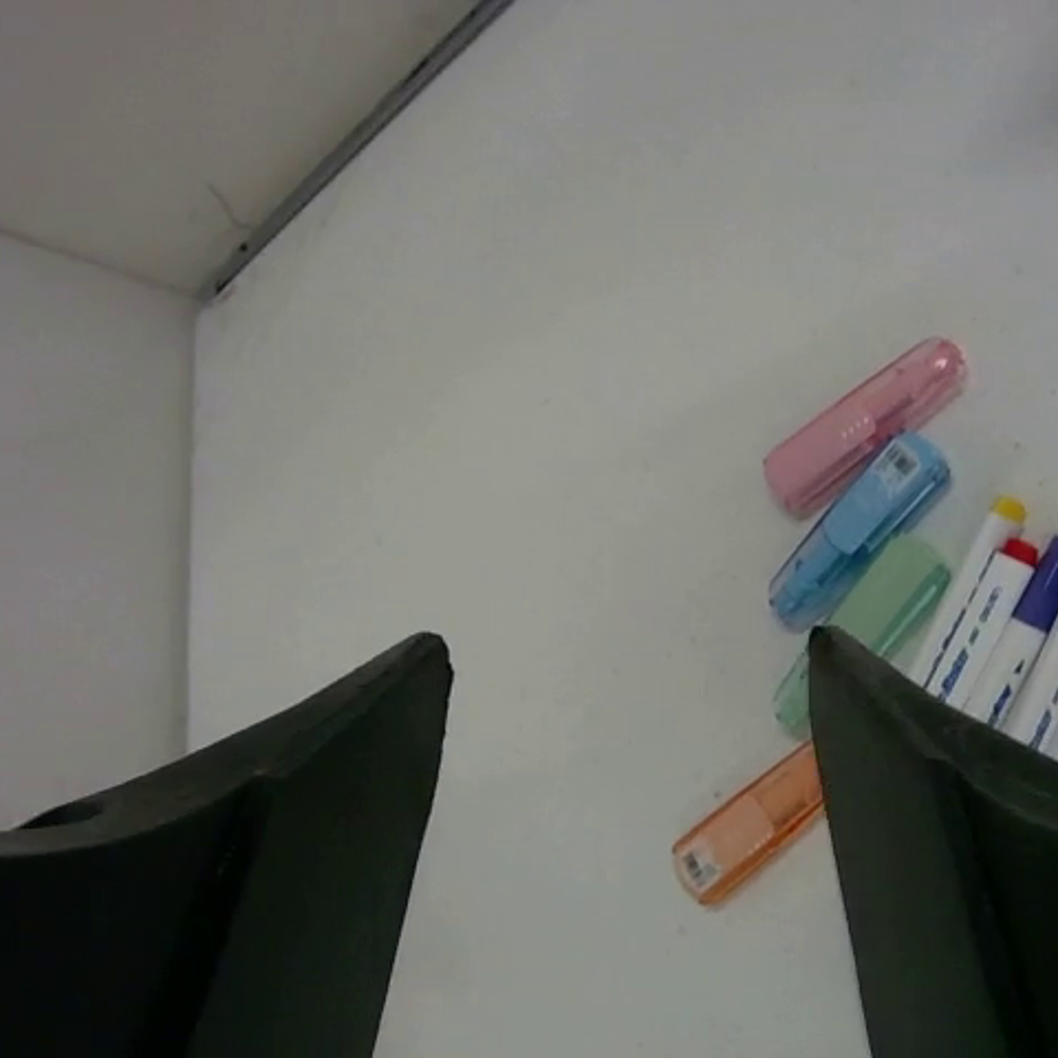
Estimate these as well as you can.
Physically, the pink highlighter at 818,461 is about 8.4 centimetres in length.
The width across the pink highlighter at 818,461 works out to 2.4 centimetres.
From the viewpoint of this photo, the orange highlighter at 759,821 is 32.0 centimetres away.
